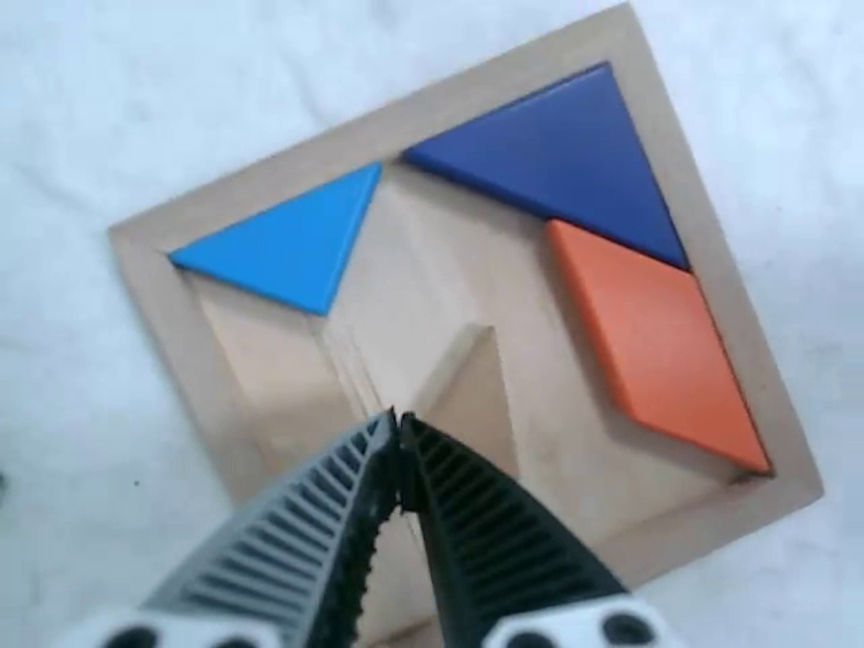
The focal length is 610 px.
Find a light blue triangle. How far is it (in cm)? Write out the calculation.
Pixel: (285, 249)
Opposite edges: (273, 207), (321, 315)
Size in the image = √((321 - 273)² + (315 - 207)²) = 118 px
Real size ≈ 2.5 cm
Depth = focal length · real size / size in the image = 610 · 2.5 / 118 = 12.9 cm
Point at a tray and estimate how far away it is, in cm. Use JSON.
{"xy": [500, 84], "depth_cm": 13.2}
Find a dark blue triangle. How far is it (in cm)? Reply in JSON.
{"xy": [560, 154], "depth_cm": 13.2}
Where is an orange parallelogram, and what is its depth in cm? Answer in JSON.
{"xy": [662, 344], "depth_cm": 13.6}
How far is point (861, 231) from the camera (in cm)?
14.6
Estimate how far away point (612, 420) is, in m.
0.144
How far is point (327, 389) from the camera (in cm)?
14.0
